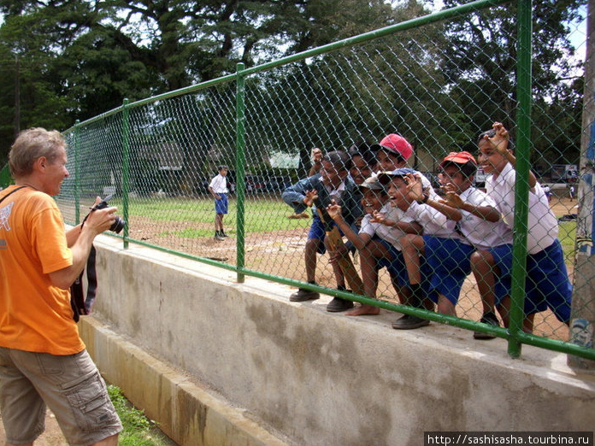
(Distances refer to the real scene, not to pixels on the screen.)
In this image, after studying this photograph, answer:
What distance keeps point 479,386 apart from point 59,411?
197 cm

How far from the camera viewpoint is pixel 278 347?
3.19 meters

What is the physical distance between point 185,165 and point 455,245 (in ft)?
10.2

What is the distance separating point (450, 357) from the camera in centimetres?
224

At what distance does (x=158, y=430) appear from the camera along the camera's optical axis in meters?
4.19

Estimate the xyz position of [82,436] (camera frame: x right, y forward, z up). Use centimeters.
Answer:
(-105, 260, -104)

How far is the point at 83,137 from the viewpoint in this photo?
285 inches

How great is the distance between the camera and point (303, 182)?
3494 millimetres

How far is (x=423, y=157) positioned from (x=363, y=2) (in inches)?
1052

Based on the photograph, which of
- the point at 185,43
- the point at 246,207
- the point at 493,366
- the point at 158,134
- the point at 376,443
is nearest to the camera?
the point at 493,366

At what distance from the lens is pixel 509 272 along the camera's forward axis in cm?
246

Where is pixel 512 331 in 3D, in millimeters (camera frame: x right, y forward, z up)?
(860, 2135, -436)

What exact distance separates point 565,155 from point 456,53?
841 millimetres

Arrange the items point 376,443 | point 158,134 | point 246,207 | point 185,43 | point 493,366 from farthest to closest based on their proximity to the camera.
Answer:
1. point 185,43
2. point 158,134
3. point 246,207
4. point 376,443
5. point 493,366

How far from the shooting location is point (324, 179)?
10.8ft

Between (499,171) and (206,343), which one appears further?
(206,343)

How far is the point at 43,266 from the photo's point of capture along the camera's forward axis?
8.18ft

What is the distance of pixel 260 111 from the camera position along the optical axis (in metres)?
3.85

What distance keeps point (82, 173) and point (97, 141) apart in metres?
0.81

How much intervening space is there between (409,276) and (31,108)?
32349mm

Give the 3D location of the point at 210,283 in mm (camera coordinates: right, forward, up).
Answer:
(-626, 3843, -435)

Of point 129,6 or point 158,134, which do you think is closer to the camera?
point 158,134

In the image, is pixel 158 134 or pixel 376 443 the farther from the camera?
pixel 158 134
